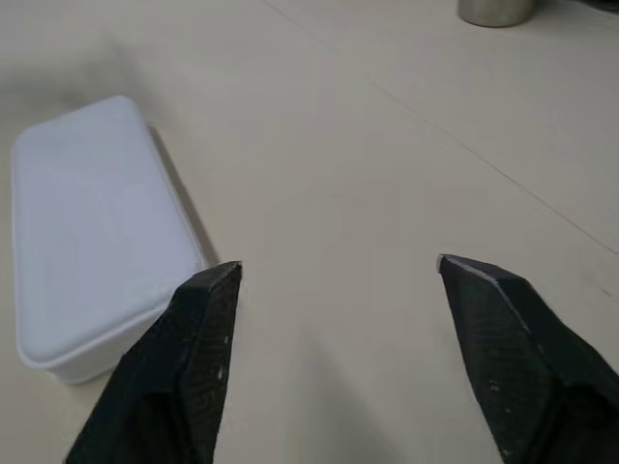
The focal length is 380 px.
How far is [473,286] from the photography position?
8.3 centimetres

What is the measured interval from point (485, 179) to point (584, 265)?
0.272ft

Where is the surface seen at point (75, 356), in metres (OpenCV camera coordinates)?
(-0.109, 0.059, 0.179)

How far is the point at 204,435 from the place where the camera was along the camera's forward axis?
0.068 m

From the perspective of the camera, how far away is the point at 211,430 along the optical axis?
7.2 cm

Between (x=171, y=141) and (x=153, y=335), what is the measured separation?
0.280 m

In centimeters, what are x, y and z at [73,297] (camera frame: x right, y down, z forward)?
(-11.6, 3.3, 19.0)

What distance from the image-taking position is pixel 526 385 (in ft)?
0.209

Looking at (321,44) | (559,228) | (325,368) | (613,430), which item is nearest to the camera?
(613,430)

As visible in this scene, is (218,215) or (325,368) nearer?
(325,368)

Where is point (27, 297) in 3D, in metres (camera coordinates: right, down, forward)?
(-0.141, 0.033, 0.192)

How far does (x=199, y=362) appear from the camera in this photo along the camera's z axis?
0.065m

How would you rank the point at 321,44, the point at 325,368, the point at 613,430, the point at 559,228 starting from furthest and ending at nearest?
the point at 321,44, the point at 559,228, the point at 325,368, the point at 613,430

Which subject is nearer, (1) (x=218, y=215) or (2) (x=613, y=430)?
(2) (x=613, y=430)

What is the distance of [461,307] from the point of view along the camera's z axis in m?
0.089

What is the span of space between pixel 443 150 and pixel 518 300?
24.0cm

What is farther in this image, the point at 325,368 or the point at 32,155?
the point at 32,155

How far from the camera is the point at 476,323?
0.081 meters

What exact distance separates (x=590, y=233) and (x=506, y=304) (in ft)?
0.723

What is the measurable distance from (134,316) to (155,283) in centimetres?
1.8

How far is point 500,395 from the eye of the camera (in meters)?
0.071

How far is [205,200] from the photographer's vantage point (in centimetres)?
27.2

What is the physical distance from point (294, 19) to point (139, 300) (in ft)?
1.254
